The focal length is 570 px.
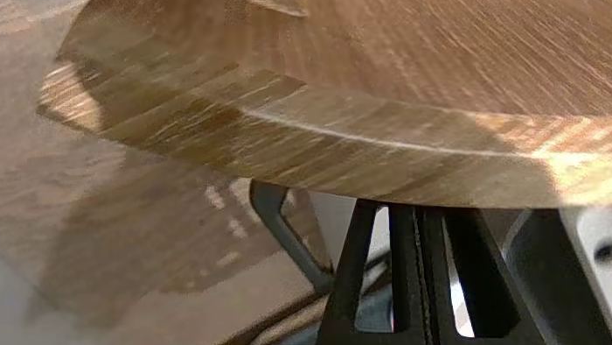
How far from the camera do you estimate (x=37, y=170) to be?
0.821m

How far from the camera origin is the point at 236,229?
34.56 inches

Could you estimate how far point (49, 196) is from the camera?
2.760 ft

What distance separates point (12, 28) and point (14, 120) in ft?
0.402

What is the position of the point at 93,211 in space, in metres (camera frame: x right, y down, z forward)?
(-0.303, 0.056, 0.855)

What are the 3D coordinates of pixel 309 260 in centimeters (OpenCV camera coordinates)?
(0.4, 9.0, 58.7)

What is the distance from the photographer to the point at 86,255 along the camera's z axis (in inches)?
35.10

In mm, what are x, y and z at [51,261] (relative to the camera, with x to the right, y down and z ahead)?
(-379, 133, 894)

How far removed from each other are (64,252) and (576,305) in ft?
2.654

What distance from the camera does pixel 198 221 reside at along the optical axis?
0.868 m

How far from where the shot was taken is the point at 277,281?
93.2cm

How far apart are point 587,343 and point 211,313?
788mm

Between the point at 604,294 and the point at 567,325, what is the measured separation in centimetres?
2.4

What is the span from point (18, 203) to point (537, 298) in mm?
788

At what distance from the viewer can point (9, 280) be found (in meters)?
0.880

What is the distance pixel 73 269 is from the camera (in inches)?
35.56

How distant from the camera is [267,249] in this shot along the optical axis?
89.6cm
